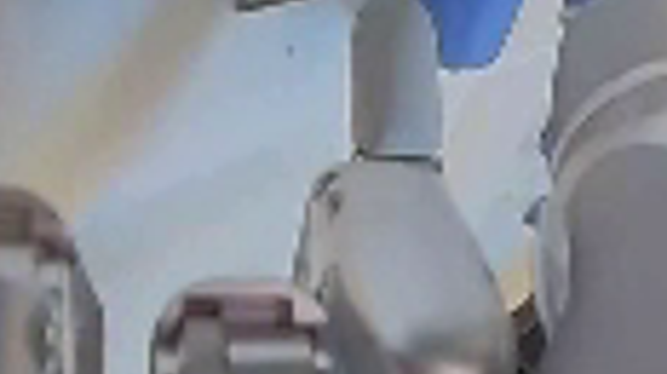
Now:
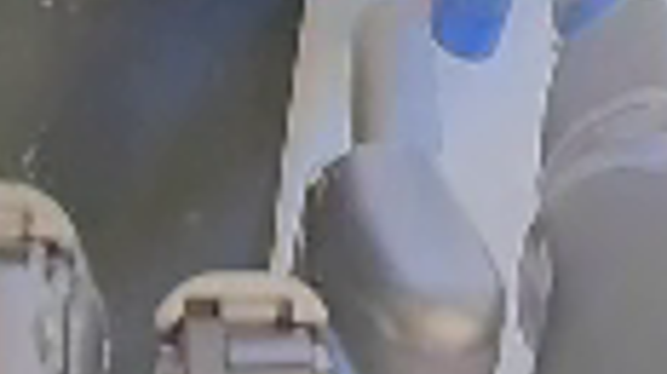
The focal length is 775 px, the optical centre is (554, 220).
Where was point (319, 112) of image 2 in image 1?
out of view
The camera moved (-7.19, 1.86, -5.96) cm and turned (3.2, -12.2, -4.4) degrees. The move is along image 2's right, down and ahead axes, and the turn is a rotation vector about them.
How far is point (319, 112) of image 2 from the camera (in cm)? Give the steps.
Match in image 1: out of view, so can't triangulate
Depth by eye ≈ 14.5 cm
